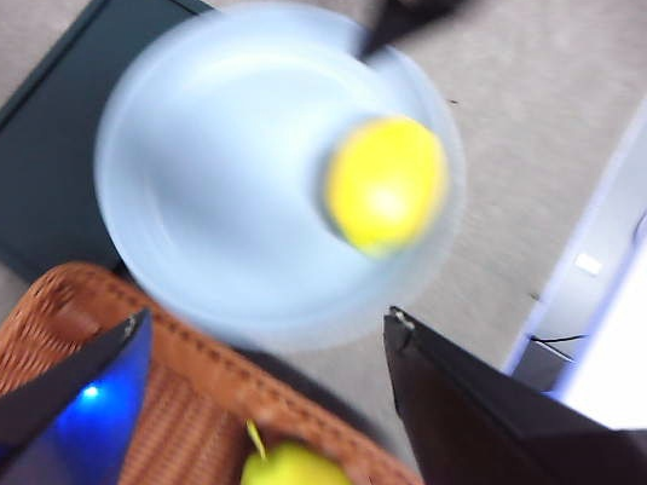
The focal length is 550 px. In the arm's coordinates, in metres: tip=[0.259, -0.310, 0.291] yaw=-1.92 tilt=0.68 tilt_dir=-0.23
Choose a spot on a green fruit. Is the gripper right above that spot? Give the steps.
Green fruit: at (286, 475)
Going straight down, the gripper lands at: (309, 373)
Error right in the picture ≈ -0.013 m
Error up in the picture ≈ -0.059 m
Picture right, in the arm's axes = (cos(yaw), sin(yaw)) = (cos(-1.92), sin(-1.92)) = (-0.342, -0.940)
Picture up, in the arm's axes = (-sin(yaw), cos(yaw)) = (0.940, -0.342)
Move = error right * picture right + error up * picture up = -0.013 * (-0.342, -0.940) + (-0.059) * (0.940, -0.342) = (-0.051, 0.032) m
Target = tip + move = (0.259, -0.310) + (-0.051, 0.032) = (0.208, -0.278) m
Distance to move = sqrt((-0.051)^2 + 0.032^2) = 0.060 m
Lined up (within 0.02 m)? 0.060 >= 0.02, so no
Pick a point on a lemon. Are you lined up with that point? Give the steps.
Lemon: at (387, 173)
Going straight down, the gripper lands at: (309, 373)
Error right in the picture ≈ 0.048 m
Error up in the picture ≈ 0.091 m
Picture right, in the arm's axes = (cos(yaw), sin(yaw)) = (cos(-1.92), sin(-1.92)) = (-0.342, -0.940)
Picture up, in the arm's axes = (-sin(yaw), cos(yaw)) = (0.940, -0.342)
Move = error right * picture right + error up * picture up = 0.048 * (-0.342, -0.940) + 0.091 * (0.940, -0.342) = (0.069, -0.076) m
Target = tip + move = (0.259, -0.310) + (0.069, -0.076) = (0.328, -0.386) m
Distance to move = sqrt(0.069^2 + (-0.076)^2) = 0.103 m
Lined up (within 0.02 m)? 0.103 >= 0.02, so no
